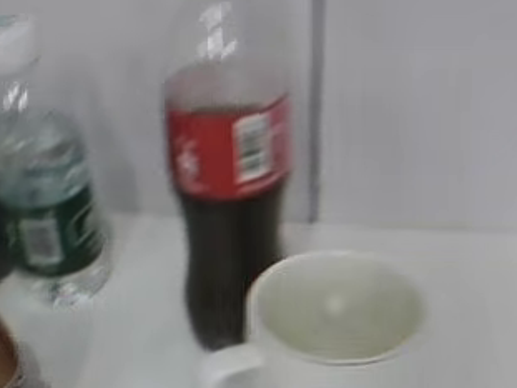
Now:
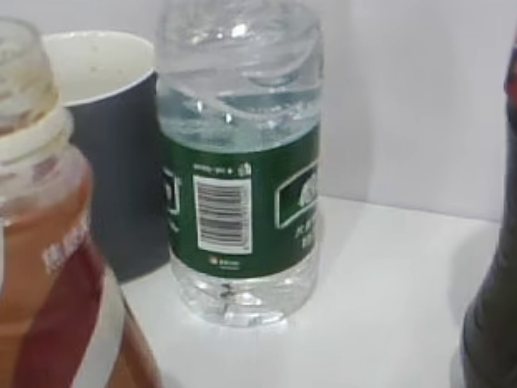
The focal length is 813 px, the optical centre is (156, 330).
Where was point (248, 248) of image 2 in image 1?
[60, 259]
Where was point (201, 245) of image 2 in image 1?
[32, 261]
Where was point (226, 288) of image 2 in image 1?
[53, 284]
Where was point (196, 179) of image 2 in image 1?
[22, 222]
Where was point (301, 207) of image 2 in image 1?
[87, 230]
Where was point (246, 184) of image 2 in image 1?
[52, 222]
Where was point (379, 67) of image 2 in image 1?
[130, 131]
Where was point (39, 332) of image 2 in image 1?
out of view
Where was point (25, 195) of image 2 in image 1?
out of view
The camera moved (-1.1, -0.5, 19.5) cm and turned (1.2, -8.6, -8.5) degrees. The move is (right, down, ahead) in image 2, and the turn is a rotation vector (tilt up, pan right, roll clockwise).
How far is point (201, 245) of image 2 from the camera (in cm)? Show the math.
In image 1: (32, 261)
Lens distortion: small
Corrected for the turn = (32, 261) rotated by (-1.2, 8.6, 8.5) degrees = (165, 270)
Shift in x = 165 - 201 = -36 px
Pixels from centre = 165 - 156 = 9 px
Depth = (focal length * move right - pixels from centre * move ahead) / shift = (813 * (-1.1) - 9 * 19.5) / (-36) = (-894.3 - 175.5) / (-36) = -1069.8 / (-36) = 29.7 cm
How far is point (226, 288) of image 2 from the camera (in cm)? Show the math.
In image 1: (53, 284)
Lens distortion: small
Corrected for the turn = (53, 284) rotated by (-1.2, 8.6, 8.5) degrees = (182, 296)
Shift in x = 182 - 226 = -44 px
Pixels from centre = 182 - 156 = 26 px
Depth = (focal length * move right - pixels from centre * move ahead) / shift = (813 * (-1.1) - 26 * 19.5) / (-44) = (-894.3 - 507) / (-44) = -1401.3 / (-44) = 31.8 cm
